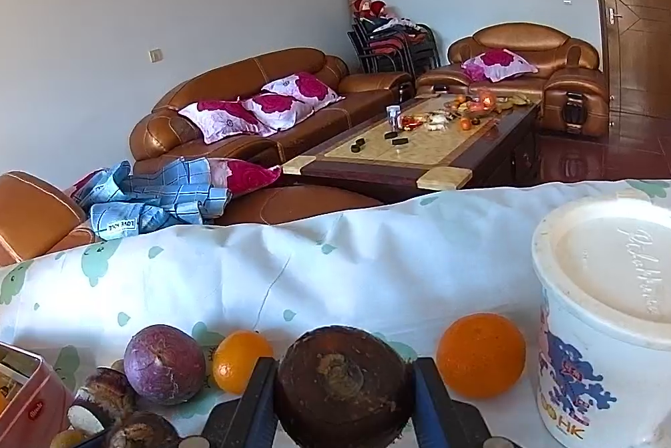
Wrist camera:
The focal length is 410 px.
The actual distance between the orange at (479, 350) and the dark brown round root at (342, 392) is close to 12 cm.
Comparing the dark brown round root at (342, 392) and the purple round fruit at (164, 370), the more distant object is the purple round fruit.
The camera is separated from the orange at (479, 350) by 20 cm.
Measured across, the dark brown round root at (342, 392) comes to 4 cm.
